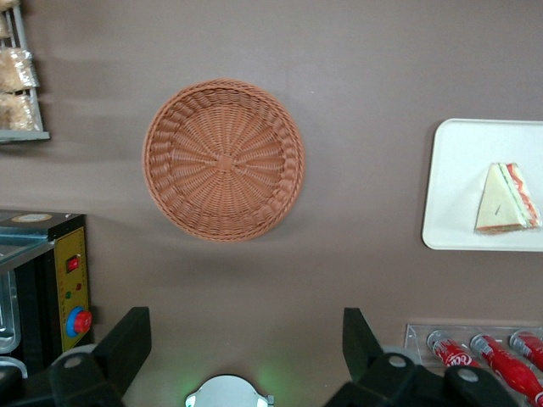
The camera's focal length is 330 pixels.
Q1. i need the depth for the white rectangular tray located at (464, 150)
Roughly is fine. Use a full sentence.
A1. The depth of the white rectangular tray located at (464, 150) is 65 cm.

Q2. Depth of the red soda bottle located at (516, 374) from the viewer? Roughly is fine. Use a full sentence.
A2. The distance from the camera to the red soda bottle located at (516, 374) is 63 cm.

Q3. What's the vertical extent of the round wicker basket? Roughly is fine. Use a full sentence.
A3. The round wicker basket rises 6 cm from the work surface.

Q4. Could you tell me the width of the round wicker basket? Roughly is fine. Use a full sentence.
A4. The breadth of the round wicker basket is about 29 cm.

